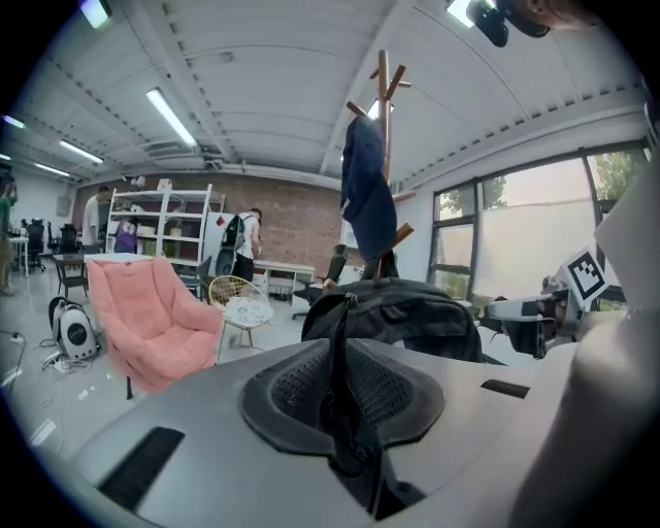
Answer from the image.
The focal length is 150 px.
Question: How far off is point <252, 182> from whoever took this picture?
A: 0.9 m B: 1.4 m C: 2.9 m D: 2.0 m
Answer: C

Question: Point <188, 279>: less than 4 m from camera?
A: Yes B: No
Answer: A

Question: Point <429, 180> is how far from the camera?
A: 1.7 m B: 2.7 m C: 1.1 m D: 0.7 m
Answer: B

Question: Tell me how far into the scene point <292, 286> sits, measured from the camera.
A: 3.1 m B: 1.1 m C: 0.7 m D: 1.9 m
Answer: A

